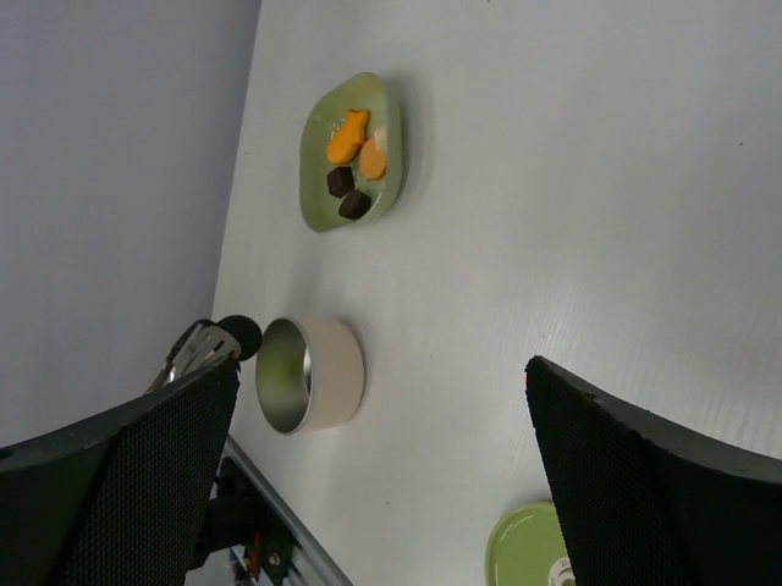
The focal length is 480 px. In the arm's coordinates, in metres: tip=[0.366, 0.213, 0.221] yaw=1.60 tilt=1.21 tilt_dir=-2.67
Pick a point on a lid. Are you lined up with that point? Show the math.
Lid: at (519, 549)
Spot straight below the gripper: (633, 364)
Error right in the picture ~ -0.081 m
Error up in the picture ~ -0.127 m
Picture right, in the arm's axes = (cos(yaw), sin(yaw)) = (cos(1.60), sin(1.60)) = (-0.029, 1.000)
Picture up, in the arm's axes = (-sin(yaw), cos(yaw)) = (-1.000, -0.029)
Move = error right * picture right + error up * picture up = -0.081 * (-0.029, 1.000) + (-0.127) * (-1.000, -0.029) = (0.129, -0.077) m
Target = tip + move = (0.366, 0.213) + (0.129, -0.077) = (0.495, 0.136) m
Distance to move = sqrt(0.129**2 + (-0.077)**2) = 0.150 m
Lined up (within 0.02 m)? 0.150 >= 0.02, so no
